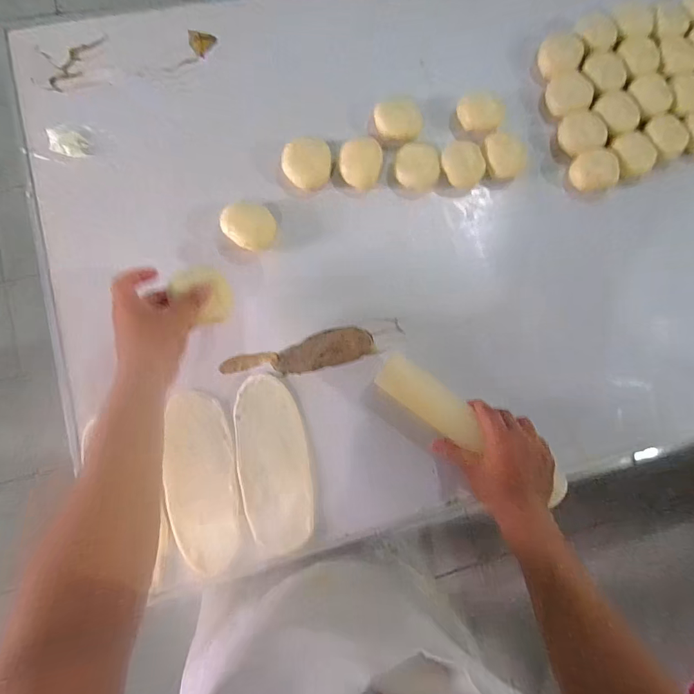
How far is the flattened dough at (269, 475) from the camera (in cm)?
50.5
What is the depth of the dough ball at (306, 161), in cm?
55.2
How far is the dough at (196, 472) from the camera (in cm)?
49.3
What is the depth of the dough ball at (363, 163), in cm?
55.8
